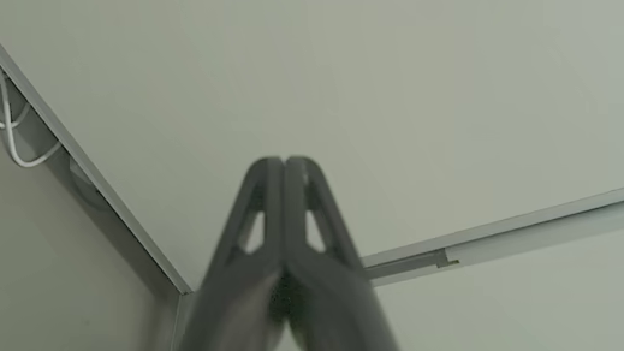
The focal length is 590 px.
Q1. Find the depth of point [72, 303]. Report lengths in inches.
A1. The depth is 33.0in.

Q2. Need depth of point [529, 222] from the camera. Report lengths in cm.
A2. 89.3cm.

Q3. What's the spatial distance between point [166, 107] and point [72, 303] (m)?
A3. Looks like 0.315m.

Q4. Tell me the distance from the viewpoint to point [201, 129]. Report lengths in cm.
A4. Maybe 79.1cm.

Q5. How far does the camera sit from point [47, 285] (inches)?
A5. Depth: 31.6in.

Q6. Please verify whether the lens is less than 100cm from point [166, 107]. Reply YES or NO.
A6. YES

